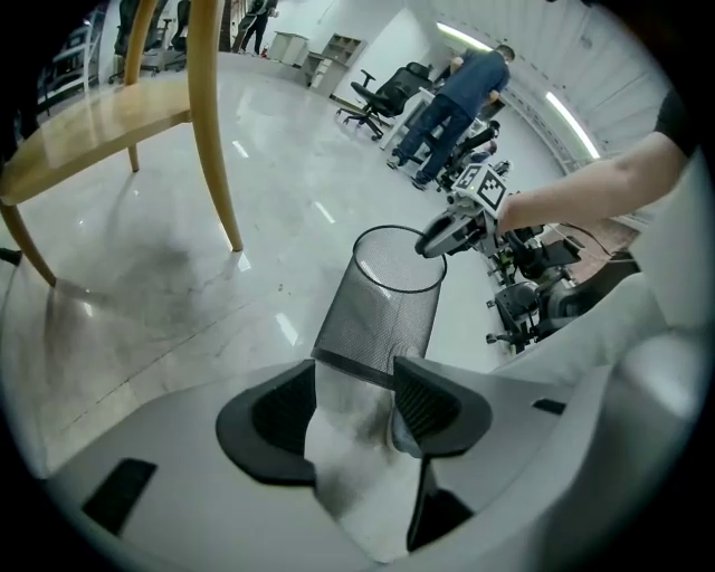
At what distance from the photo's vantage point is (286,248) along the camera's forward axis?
420 mm

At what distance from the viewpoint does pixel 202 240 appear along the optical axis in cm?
30.8

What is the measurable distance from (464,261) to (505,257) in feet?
3.475

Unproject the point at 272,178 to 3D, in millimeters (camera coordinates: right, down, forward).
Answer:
(-294, -367, 506)

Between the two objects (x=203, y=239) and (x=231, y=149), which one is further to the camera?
(x=231, y=149)

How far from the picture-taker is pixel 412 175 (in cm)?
152.9

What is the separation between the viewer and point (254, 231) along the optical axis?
390 mm

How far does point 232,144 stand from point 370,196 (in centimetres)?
66.8

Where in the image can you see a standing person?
(454, 95)

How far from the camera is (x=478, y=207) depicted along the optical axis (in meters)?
0.235

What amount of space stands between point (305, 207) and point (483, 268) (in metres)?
1.714

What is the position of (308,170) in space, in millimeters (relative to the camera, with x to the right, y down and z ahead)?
(-199, -481, 636)

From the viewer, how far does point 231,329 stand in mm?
276

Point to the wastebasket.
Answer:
(374,308)

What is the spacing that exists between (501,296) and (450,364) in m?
1.106

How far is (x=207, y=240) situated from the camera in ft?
1.030

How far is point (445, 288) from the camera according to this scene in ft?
2.550

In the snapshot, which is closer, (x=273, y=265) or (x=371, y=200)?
(x=273, y=265)
